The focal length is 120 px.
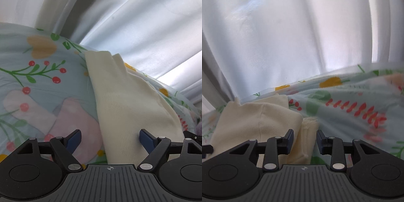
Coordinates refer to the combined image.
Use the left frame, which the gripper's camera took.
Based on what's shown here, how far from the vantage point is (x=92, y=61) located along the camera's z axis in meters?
0.210

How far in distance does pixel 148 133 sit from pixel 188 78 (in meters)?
0.484

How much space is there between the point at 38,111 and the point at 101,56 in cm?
14.5

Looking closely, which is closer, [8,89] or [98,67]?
[8,89]

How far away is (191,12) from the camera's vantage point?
0.190 m

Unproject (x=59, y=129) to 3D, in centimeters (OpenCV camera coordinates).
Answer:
(-5.6, 3.8, 15.2)

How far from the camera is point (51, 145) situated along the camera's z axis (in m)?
0.086

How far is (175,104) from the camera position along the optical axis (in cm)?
38.1

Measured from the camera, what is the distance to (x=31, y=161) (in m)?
0.061

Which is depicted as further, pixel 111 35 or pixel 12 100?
pixel 111 35

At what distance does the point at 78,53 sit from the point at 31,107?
0.145 meters

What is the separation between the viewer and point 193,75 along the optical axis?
0.417 m

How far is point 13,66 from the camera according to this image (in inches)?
5.87

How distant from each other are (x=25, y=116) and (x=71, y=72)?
0.367 feet

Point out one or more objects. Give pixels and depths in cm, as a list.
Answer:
- floral bedspread (11, 79): 14.1 cm

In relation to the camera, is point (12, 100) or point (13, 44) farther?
point (13, 44)

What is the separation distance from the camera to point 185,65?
38.0 cm

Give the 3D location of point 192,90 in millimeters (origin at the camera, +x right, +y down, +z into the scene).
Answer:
(510, -63, 545)
